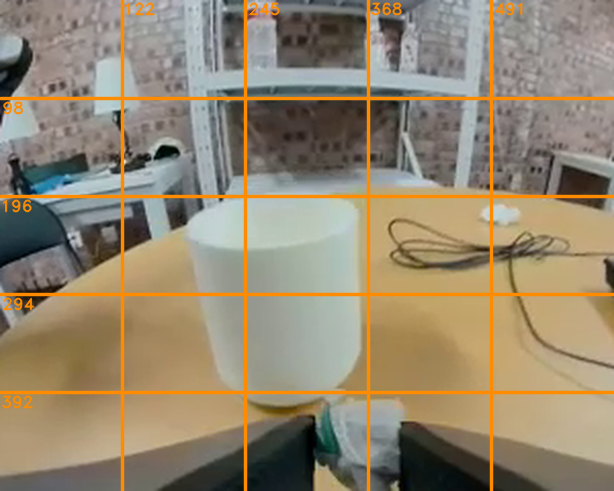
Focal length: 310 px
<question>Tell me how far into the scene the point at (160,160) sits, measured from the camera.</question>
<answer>About 1.22 m.</answer>
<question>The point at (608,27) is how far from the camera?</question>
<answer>About 1.26 m.</answer>
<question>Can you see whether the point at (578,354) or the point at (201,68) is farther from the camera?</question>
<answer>The point at (201,68).</answer>
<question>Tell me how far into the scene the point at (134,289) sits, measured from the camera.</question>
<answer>About 0.29 m.</answer>
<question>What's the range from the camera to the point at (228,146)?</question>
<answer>About 1.53 m.</answer>
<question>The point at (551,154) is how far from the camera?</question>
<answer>About 1.62 m.</answer>
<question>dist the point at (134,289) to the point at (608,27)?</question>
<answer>About 2.82 m.</answer>
